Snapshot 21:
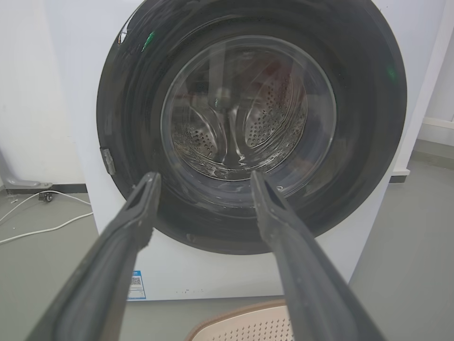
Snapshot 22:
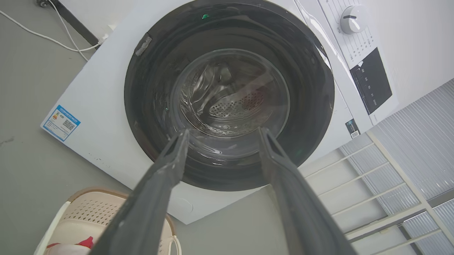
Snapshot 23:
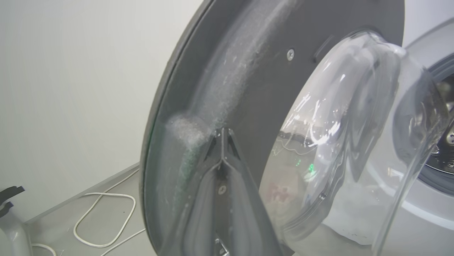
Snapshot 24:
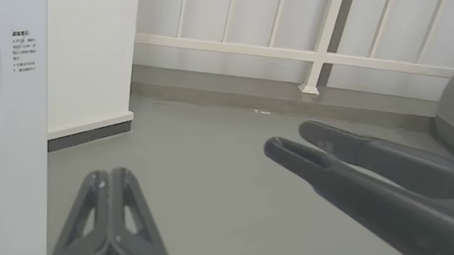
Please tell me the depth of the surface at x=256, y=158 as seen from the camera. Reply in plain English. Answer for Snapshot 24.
The surface at x=256, y=158 sits about 53.8 inches away.

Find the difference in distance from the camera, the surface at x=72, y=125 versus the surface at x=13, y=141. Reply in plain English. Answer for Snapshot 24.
Depth difference is 29.0 inches.

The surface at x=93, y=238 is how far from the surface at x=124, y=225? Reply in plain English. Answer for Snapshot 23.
Estimated: 4.3 inches.

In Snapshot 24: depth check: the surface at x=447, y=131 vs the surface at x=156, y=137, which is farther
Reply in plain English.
the surface at x=447, y=131

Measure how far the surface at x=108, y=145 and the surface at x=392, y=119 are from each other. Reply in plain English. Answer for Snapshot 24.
Approximately 44.3 inches.

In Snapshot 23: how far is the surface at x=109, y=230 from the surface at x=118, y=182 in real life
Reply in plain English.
Best guess: 10.1 inches.

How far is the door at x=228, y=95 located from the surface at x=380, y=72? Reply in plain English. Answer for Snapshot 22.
Somewhere around 15.4 inches.

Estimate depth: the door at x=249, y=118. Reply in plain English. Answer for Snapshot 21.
The depth is 17.9 inches.

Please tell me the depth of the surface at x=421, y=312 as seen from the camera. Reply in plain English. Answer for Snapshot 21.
24.9 inches.

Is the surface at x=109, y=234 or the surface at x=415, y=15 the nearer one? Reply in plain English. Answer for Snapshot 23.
The surface at x=415, y=15 sits closer.

